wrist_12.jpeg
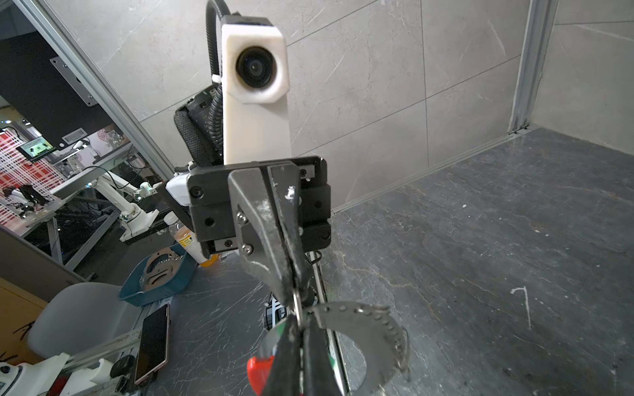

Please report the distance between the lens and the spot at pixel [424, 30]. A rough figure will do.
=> About 21 inches
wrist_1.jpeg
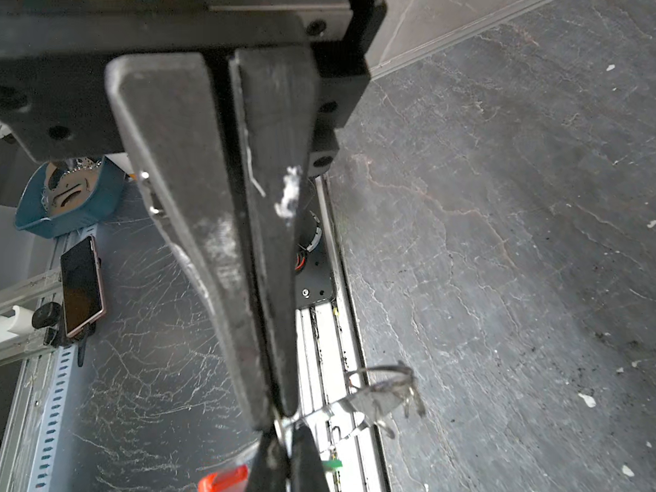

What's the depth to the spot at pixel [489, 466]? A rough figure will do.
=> About 14 inches
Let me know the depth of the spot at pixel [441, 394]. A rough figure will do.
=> About 16 inches
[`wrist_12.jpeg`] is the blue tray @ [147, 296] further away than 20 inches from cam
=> Yes
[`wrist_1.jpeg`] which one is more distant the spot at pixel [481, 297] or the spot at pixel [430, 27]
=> The spot at pixel [430, 27]
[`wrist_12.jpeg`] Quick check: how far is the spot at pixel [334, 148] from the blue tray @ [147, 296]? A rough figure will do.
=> About 28 inches
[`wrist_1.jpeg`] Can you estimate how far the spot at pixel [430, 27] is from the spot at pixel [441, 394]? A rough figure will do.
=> About 22 inches
